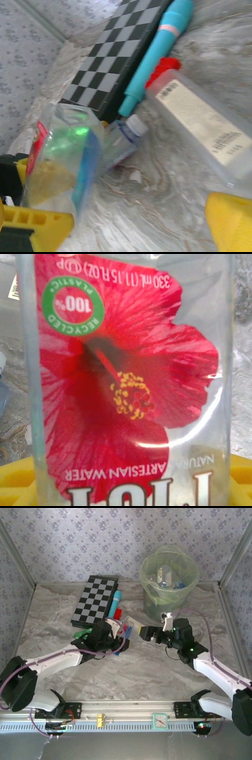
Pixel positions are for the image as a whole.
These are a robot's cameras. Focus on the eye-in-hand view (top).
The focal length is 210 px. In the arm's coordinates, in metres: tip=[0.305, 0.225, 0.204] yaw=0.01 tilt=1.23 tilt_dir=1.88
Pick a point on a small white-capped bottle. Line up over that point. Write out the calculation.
Small white-capped bottle: pixel (125, 135)
Where the gripper would land: (224, 249)
Gap right in the picture ≈ -0.068 m
Gap up in the picture ≈ 0.146 m
Picture right, in the arm's axes = (cos(yaw), sin(yaw)) = (cos(0.01), sin(0.01)) = (1.000, 0.010)
Picture up, in the arm's axes = (-sin(yaw), cos(yaw)) = (-0.010, 1.000)
Move = gap right × picture right + gap up × picture up = -0.068 × (1.000, 0.010) + 0.146 × (-0.010, 1.000) = (-0.069, 0.145) m
Goal = tip + move = (0.305, 0.225) + (-0.069, 0.145) = (0.236, 0.370) m
Distance to move = √((-0.069)² + 0.145²) = 0.161 m
Already lined up (within 0.02 m)? 0.161 ≥ 0.02, so no
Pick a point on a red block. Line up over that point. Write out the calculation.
Red block: pixel (162, 66)
Where the gripper would land: (224, 249)
Gap right in the picture ≈ 0.008 m (measured parallel to the ground, though from here the point appears left of the landing spot)
Gap up in the picture ≈ 0.263 m
Picture right, in the arm's axes = (cos(yaw), sin(yaw)) = (cos(0.01), sin(0.01)) = (1.000, 0.010)
Picture up, in the arm's axes = (-sin(yaw), cos(yaw)) = (-0.010, 1.000)
Move = gap right × picture right + gap up × picture up = 0.008 × (1.000, 0.010) + 0.263 × (-0.010, 1.000) = (0.005, 0.263) m
Goal = tip + move = (0.305, 0.225) + (0.005, 0.263) = (0.310, 0.488) m
Distance to move = √(0.005² + 0.263²) = 0.263 m
Already lined up (within 0.02 m)? 0.263 ≥ 0.02, so no
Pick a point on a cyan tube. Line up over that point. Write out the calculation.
Cyan tube: pixel (164, 39)
Where the gripper would land: (224, 249)
Gap right in the picture ≈ 0.029 m (measured parallel to the ground, though from here the point appears left of the landing spot)
Gap up in the picture ≈ 0.310 m
Picture right, in the arm's axes = (cos(yaw), sin(yaw)) = (cos(0.01), sin(0.01)) = (1.000, 0.010)
Picture up, in the arm's axes = (-sin(yaw), cos(yaw)) = (-0.010, 1.000)
Move = gap right × picture right + gap up × picture up = 0.029 × (1.000, 0.010) + 0.310 × (-0.010, 1.000) = (0.026, 0.310) m
Goal = tip + move = (0.305, 0.225) + (0.026, 0.310) = (0.331, 0.535) m
Distance to move = √(0.026² + 0.310²) = 0.311 m
Already lined up (within 0.02 m)? 0.311 ≥ 0.02, so no
